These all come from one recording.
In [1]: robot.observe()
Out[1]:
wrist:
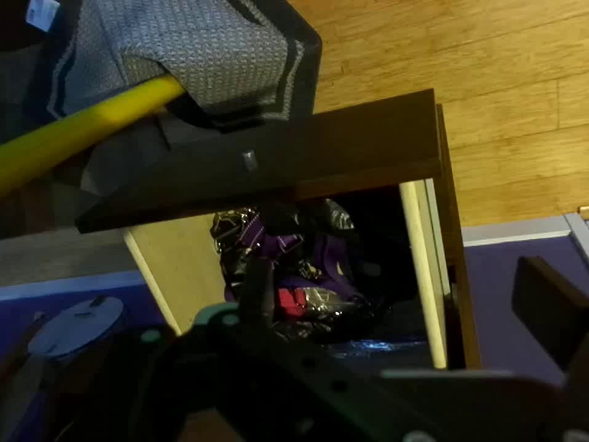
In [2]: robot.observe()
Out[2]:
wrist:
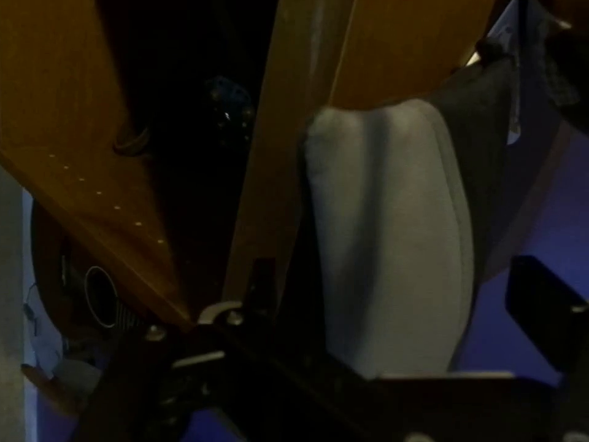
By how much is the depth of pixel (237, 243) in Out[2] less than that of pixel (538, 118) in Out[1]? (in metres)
1.037 m.

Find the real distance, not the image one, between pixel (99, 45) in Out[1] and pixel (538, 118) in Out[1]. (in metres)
1.216 m.

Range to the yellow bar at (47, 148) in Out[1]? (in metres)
0.753 m.

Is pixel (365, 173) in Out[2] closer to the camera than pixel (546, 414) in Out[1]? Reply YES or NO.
NO.

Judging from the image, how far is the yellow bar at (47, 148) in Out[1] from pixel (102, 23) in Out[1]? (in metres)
0.591 m.

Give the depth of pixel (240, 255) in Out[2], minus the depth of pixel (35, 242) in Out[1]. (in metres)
-1.739 m.

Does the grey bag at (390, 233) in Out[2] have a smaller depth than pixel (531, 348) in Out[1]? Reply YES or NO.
YES.

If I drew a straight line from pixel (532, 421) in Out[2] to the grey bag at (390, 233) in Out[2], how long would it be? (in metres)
0.057 m.

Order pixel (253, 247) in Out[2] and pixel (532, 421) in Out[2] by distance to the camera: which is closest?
Pixel (532, 421) in Out[2].

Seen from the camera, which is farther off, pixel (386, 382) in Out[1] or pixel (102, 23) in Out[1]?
Pixel (102, 23) in Out[1].

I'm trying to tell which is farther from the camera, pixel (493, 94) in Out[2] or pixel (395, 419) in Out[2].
Pixel (493, 94) in Out[2].

